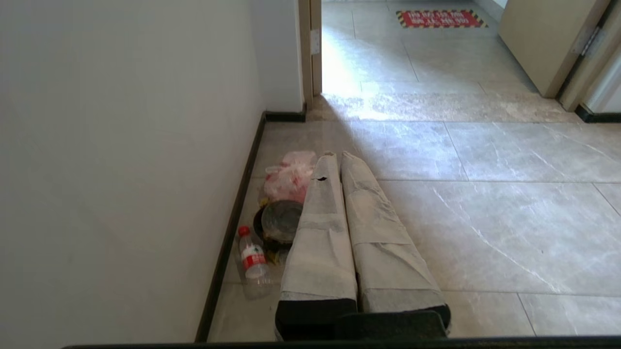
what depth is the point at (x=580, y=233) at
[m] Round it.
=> 0.93 m
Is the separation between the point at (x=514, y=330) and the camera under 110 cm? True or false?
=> true
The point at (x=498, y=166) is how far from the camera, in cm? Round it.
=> 116 cm
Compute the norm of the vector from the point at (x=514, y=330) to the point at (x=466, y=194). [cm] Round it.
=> 44 cm
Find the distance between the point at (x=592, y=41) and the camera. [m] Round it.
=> 1.27 m
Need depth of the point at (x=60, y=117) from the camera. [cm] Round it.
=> 34 cm
